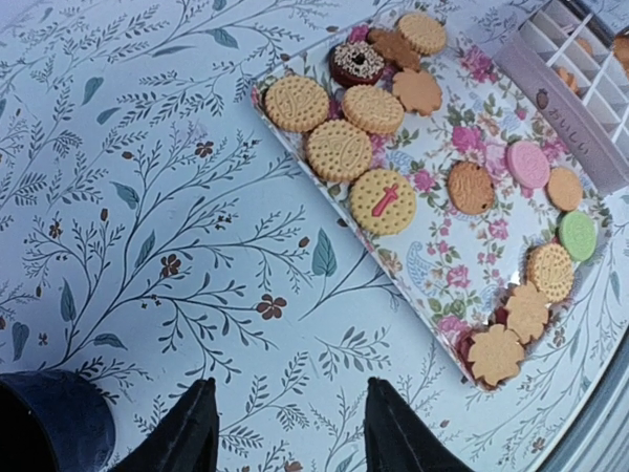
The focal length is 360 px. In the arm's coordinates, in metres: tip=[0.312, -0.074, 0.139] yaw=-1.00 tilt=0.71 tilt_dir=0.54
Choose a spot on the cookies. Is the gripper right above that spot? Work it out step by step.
Cookies: at (383, 201)
Spot straight below the gripper: (286, 348)
Gap right in the picture ≈ 0.067 m
Gap up in the picture ≈ 0.099 m
Picture right, in the arm's axes = (cos(yaw), sin(yaw)) = (cos(-1.00), sin(-1.00)) = (0.540, -0.841)
Picture up, in the arm's axes = (-sin(yaw), cos(yaw)) = (0.841, 0.540)
Move = gap right × picture right + gap up × picture up = 0.067 × (0.540, -0.841) + 0.099 × (0.841, 0.540) = (0.119, -0.003) m
New position = tip + move = (0.312, -0.074) + (0.119, -0.003) = (0.431, -0.077) m
Distance to move = √(0.119² + (-0.003)²) = 0.119 m
Lined up (within 0.02 m)? 0.119 ≥ 0.02, so no
